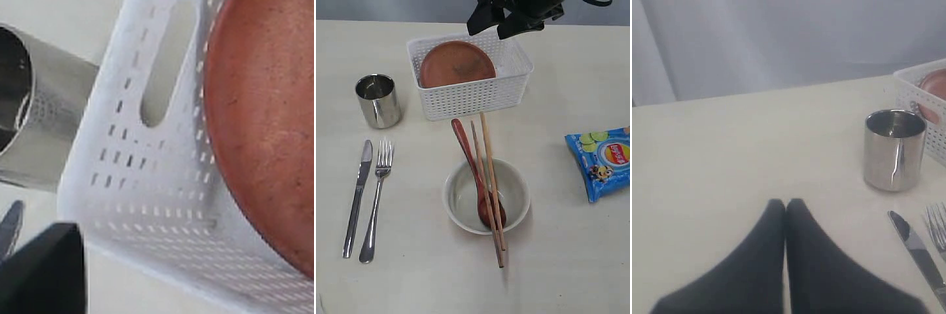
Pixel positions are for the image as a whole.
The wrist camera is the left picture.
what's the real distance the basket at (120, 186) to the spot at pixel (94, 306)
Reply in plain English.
Looks like 179 mm.
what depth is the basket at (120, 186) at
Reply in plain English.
The basket at (120, 186) sits about 271 mm away.
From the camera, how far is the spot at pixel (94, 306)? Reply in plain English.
Estimated at 92 mm.
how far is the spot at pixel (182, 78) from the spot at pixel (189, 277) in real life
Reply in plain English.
Somewhere around 93 mm.
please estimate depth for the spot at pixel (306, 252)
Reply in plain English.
That's 275 mm.
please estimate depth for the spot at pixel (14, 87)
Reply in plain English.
The camera is 321 mm from the spot at pixel (14, 87).
